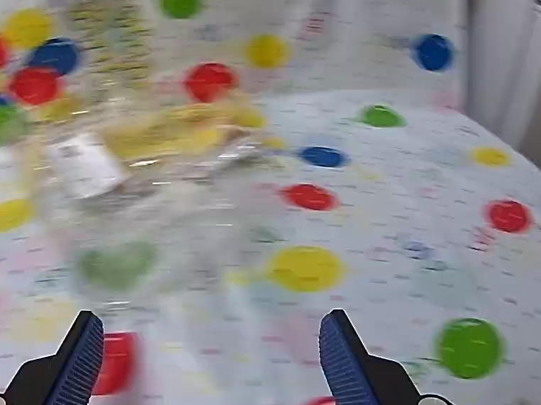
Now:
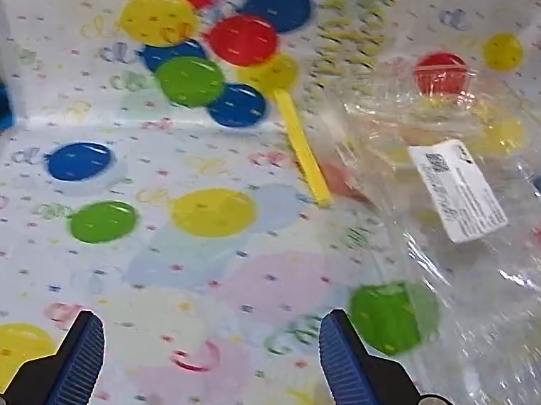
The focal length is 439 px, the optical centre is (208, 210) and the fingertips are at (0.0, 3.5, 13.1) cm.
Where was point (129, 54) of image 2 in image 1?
out of view
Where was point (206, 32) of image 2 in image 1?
[6, 85]
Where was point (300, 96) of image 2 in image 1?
[87, 122]
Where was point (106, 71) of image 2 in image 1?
out of view
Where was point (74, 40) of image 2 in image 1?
out of view
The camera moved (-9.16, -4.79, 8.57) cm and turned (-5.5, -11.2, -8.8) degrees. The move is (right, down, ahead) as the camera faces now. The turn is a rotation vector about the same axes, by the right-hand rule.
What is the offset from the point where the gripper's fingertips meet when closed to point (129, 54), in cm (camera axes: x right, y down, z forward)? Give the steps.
In image 1: out of view, so can't triangulate
Estimated depth ≈ 31.7 cm
Right of the camera ≈ -6.1 cm
Down from the camera ≈ -12.0 cm
Offset = (right, down, depth) − fingertips = (-6.1, -12.0, 31.7) − (0.0, 3.5, 13.1) = (-6.1, -15.5, 18.6) cm
Between the fingers? no
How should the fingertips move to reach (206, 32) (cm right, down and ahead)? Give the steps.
In image 1: (6, 85)
Lens distortion: too large to triangulate
Estimated depth ≈ 29.8 cm
Right of the camera ≈ -0.2 cm
Down from the camera ≈ -12.9 cm
Offset = (right, down, depth) − fingertips = (-0.2, -12.9, 29.8) − (0.0, 3.5, 13.1) = (-0.2, -16.4, 16.7) cm
Between the fingers? no
